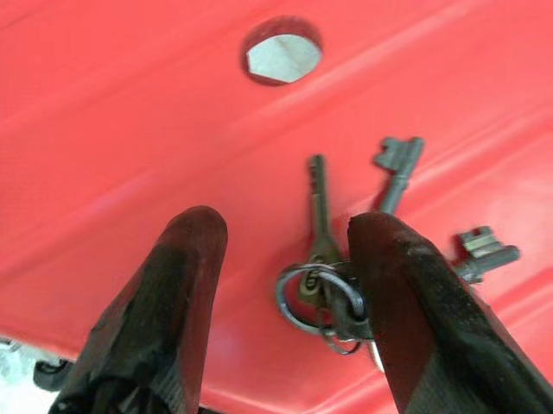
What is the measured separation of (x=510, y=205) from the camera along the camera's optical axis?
0.119m

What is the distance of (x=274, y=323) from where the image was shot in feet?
0.360

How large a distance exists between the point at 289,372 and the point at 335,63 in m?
0.107

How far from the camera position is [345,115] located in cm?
12.5

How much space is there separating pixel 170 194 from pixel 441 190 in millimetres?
94

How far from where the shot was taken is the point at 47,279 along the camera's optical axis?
0.393 ft

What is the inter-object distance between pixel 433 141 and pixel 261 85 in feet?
0.213

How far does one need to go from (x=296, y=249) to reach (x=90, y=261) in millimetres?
71

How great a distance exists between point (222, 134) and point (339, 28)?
59 millimetres

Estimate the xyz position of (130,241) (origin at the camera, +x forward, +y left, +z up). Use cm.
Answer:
(12.1, 5.0, -1.3)

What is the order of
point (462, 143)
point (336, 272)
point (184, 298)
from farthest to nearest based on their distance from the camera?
point (462, 143) → point (336, 272) → point (184, 298)

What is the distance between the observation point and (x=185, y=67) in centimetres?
12.9

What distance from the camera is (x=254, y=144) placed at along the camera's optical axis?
124 millimetres

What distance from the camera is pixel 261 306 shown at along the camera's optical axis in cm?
11.1

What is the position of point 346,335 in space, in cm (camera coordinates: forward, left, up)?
(9.8, -2.0, -3.7)

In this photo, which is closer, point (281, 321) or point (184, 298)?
point (184, 298)

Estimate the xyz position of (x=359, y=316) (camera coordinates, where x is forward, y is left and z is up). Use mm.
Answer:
(97, -24, -31)

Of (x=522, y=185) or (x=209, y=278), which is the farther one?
(x=522, y=185)

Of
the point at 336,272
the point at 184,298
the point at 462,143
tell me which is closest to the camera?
the point at 184,298

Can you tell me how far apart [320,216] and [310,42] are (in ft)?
0.220

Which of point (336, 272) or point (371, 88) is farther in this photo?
point (371, 88)

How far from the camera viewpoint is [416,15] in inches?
5.03

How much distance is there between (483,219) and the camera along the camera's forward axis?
0.387ft
